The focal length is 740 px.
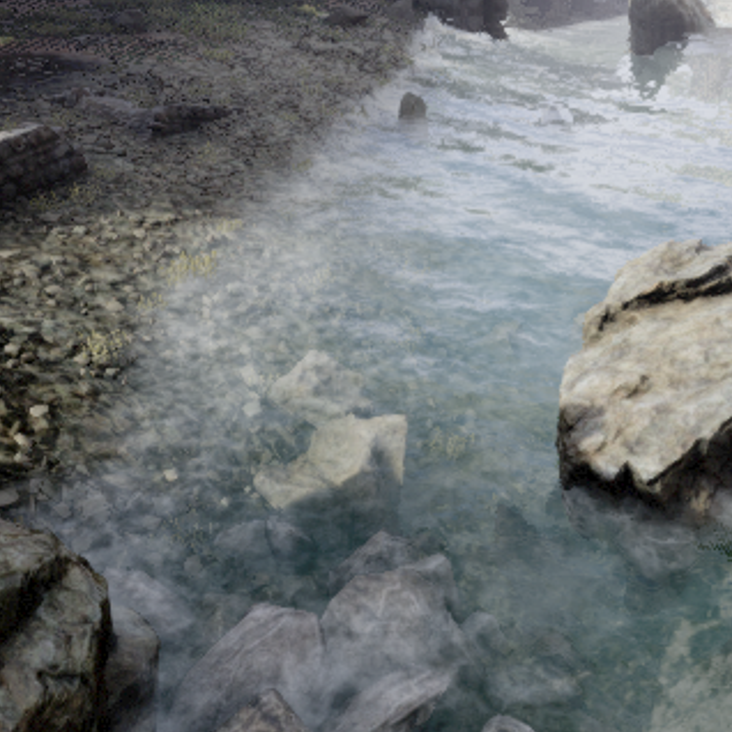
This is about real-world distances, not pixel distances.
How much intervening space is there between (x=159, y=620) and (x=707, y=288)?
5732 mm

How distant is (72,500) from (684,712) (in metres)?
5.07

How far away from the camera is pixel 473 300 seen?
10614 millimetres

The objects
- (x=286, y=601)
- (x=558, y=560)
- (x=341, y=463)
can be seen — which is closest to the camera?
(x=286, y=601)

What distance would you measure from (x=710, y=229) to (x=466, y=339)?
25.0 feet

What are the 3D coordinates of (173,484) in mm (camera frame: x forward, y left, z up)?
(6351, 1656, -1072)

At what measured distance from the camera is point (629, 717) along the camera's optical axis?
517cm

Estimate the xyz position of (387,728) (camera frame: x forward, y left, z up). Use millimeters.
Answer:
(4193, -136, -2228)

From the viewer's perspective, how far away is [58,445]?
6.08 meters

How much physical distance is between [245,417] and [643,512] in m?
3.89

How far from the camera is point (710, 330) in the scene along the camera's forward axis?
6.32m

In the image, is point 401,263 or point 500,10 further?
point 500,10

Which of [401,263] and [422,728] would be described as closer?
[422,728]

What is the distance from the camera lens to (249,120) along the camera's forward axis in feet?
47.5

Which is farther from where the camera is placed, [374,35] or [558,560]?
[374,35]

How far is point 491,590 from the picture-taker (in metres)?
6.21

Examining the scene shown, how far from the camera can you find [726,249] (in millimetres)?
8085

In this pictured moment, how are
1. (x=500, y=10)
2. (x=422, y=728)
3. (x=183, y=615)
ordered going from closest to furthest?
1. (x=422, y=728)
2. (x=183, y=615)
3. (x=500, y=10)

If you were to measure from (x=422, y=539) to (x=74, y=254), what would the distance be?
18.1 feet

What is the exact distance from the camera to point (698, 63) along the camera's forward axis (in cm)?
2638

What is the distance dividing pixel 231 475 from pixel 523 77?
2130cm

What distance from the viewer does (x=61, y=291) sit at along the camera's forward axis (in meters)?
8.17

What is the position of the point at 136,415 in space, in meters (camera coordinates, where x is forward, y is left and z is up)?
(6.77, 2.07, -0.51)
